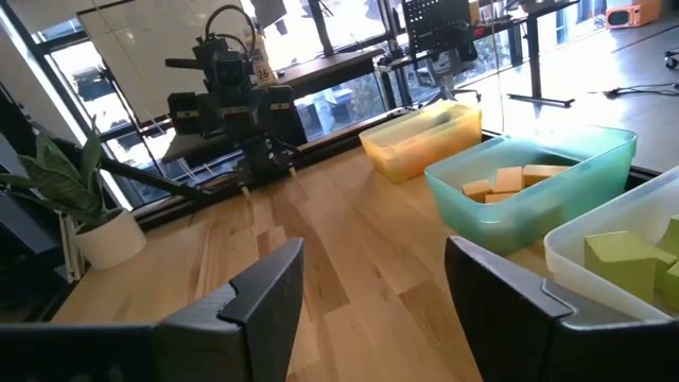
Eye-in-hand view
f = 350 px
Question: Are the gripper fingertips closer than 4.4 inches to the green block @ x=628, y=261? Answer in JSON.
Answer: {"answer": false}

Question: lateral offset of the orange block @ x=510, y=174 from the end effector's fingertips. (in inches) Answer in JSON. Positive means right.
Answer: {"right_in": 7.4}

Question: Which way to the teal bin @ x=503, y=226 from the tool tip, left or right? Answer in JSON.
Answer: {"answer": "right"}

Question: How far back from the lens is the teal bin? (in inches) Answer in JSON.
Answer: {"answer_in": 12.7}

